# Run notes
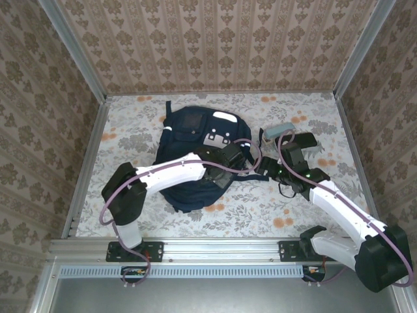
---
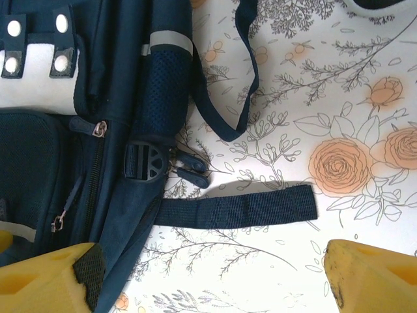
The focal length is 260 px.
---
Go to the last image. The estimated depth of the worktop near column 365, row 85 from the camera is 6.7in.
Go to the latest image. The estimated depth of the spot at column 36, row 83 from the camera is 8.8in.
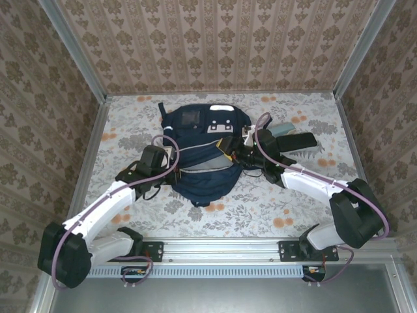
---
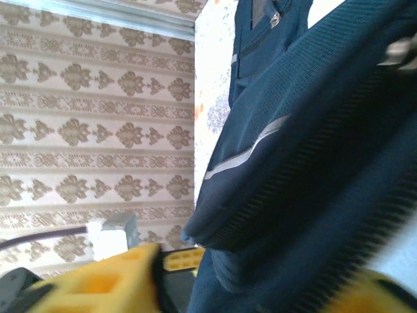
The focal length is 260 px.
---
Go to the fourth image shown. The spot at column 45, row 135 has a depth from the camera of 23.9in.
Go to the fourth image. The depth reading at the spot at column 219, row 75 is 20.9in.
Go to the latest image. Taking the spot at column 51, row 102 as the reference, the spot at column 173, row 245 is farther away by 3.7in.
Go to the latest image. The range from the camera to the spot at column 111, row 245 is 9.1in.
